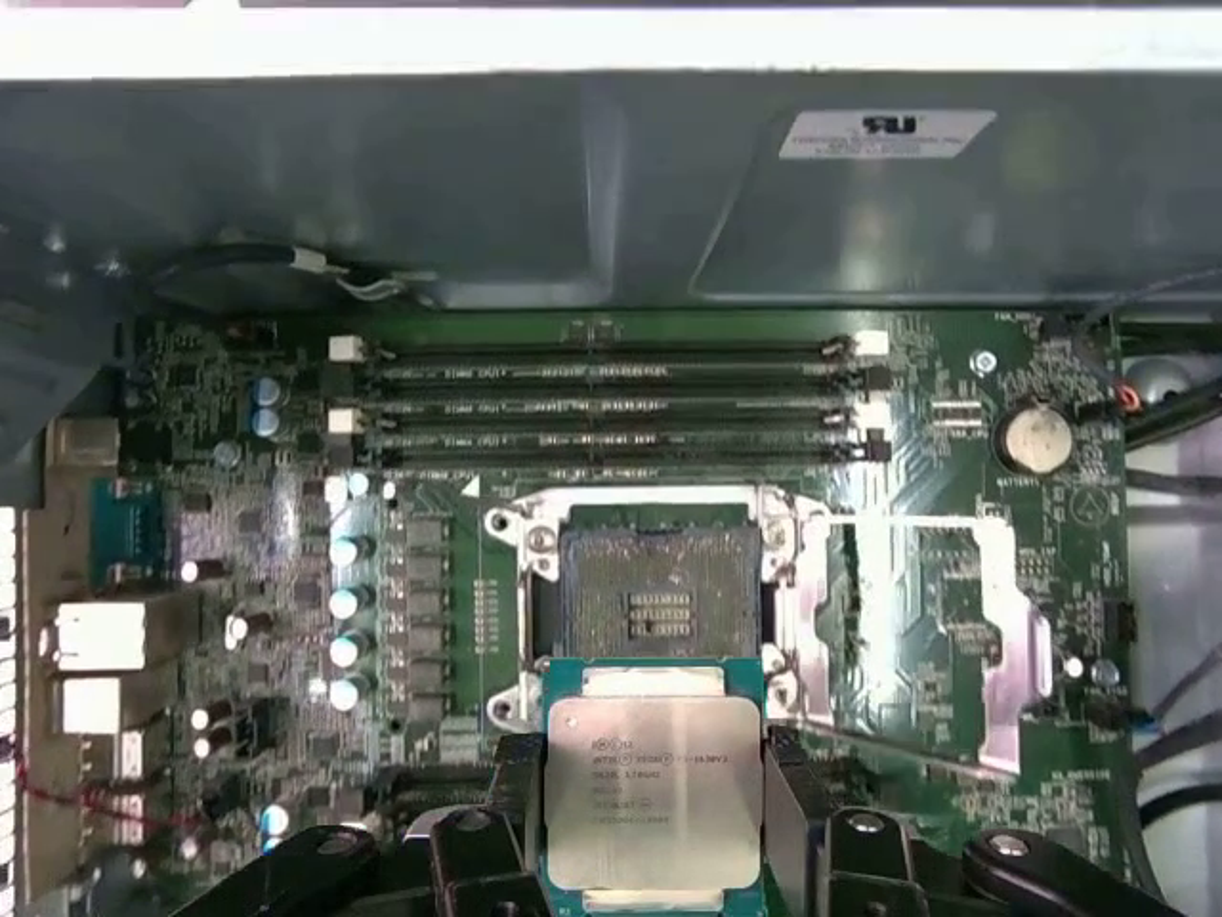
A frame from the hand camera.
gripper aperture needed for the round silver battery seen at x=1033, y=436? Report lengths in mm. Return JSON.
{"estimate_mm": 23}
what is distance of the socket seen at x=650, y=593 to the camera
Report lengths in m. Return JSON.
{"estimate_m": 0.224}
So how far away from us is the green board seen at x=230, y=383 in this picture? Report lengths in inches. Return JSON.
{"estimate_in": 8.9}
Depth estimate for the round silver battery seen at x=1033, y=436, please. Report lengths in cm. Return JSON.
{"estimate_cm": 22.3}
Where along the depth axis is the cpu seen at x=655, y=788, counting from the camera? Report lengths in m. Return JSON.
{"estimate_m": 0.149}
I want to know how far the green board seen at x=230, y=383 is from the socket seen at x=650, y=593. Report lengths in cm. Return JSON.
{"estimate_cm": 14.0}
